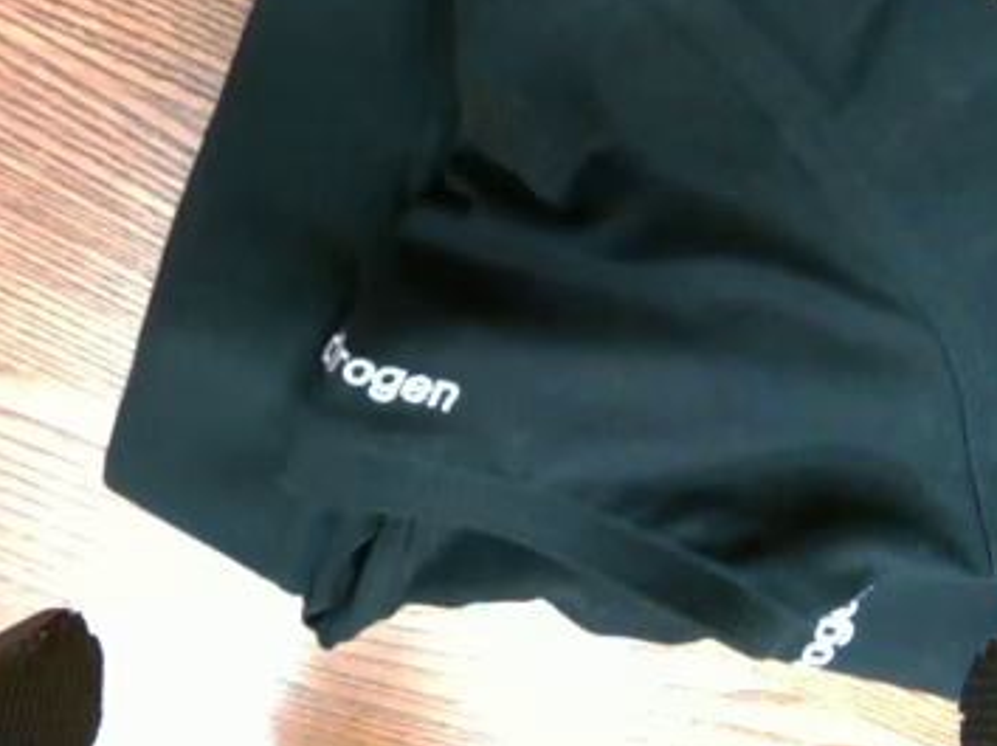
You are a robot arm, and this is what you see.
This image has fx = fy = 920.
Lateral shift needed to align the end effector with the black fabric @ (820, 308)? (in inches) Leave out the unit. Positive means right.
2.7
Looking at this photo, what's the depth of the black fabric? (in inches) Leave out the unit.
8.8
